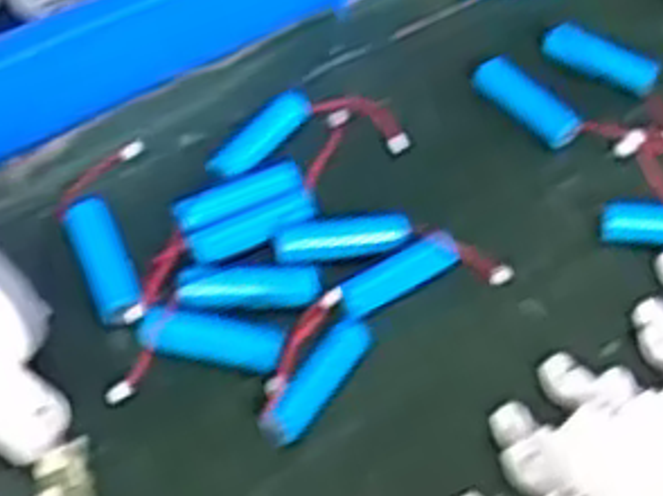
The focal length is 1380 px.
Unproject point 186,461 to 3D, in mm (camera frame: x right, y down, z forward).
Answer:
(-49, 72, 476)

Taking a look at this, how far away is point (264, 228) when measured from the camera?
1.755 ft

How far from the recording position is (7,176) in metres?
0.543

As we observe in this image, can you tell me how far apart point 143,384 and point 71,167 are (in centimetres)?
10.9

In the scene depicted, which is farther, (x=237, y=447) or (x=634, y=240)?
(x=634, y=240)

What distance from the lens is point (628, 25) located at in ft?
2.162

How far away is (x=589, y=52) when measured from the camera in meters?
0.621

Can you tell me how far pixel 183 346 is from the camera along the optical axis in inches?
19.65

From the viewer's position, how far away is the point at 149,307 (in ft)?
1.675

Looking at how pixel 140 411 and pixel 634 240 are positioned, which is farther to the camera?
pixel 634 240

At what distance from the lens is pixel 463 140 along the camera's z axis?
0.584 meters

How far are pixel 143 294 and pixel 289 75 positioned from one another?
5.54 inches

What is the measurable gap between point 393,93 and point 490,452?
0.184 m

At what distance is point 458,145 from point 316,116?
6.2 cm

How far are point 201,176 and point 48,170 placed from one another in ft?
0.198

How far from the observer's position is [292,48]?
0.622 meters

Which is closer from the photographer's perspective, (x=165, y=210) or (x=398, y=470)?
(x=398, y=470)

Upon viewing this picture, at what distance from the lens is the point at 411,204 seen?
550 mm

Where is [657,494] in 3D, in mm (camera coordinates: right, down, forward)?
(111, 84, 470)

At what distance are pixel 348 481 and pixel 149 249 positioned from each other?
119 mm

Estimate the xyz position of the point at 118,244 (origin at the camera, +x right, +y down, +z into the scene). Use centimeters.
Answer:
(-8.0, -0.1, 52.4)
